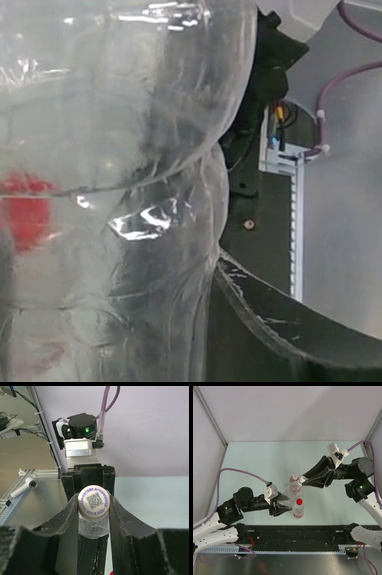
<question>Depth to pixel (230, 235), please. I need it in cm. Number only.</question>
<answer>50</answer>
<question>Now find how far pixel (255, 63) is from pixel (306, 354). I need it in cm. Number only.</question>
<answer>43</answer>
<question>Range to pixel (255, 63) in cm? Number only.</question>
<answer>48</answer>
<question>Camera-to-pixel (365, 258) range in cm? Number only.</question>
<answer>52</answer>
